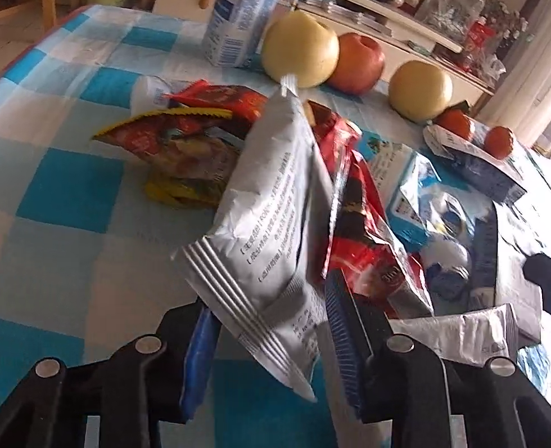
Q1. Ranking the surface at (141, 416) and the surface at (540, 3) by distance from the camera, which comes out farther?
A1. The surface at (540, 3).

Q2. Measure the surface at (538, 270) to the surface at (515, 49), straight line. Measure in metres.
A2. Around 1.949 meters.

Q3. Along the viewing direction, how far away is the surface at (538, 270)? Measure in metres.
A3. Around 0.158 meters.

